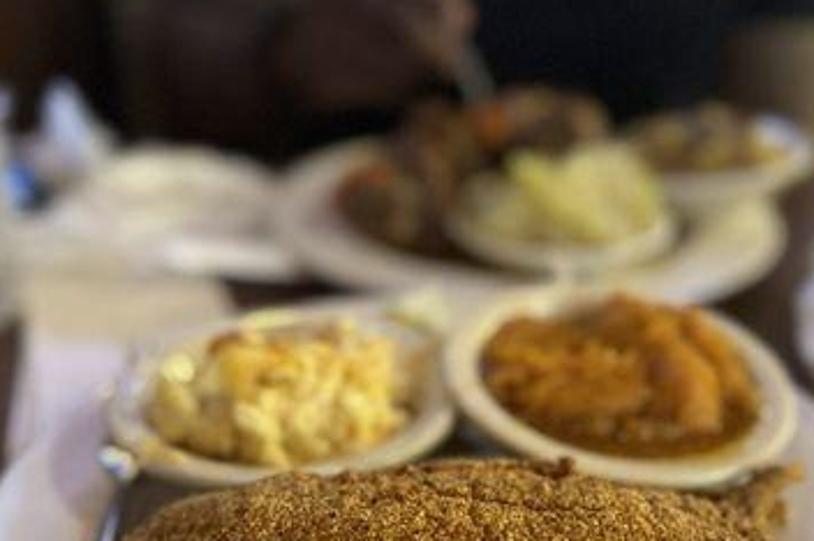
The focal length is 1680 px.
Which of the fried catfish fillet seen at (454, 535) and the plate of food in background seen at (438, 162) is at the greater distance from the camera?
the plate of food in background

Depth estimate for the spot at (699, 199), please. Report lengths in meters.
0.798 meters

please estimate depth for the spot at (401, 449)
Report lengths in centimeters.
57.9 centimeters

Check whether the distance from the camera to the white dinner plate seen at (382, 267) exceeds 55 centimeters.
yes

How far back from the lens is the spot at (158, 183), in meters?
0.833 meters

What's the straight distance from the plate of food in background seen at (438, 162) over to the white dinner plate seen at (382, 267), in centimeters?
7.2 centimeters

